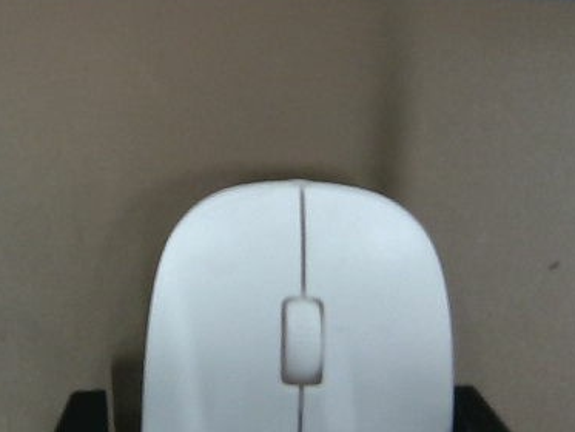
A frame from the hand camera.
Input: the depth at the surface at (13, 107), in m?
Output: 0.141
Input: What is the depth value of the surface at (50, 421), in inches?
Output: 6.2
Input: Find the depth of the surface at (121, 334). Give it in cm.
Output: 15.4
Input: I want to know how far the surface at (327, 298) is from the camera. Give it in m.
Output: 0.136
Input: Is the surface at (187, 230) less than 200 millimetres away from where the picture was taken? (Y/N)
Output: Y
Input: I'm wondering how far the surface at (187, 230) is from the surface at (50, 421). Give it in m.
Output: 0.058
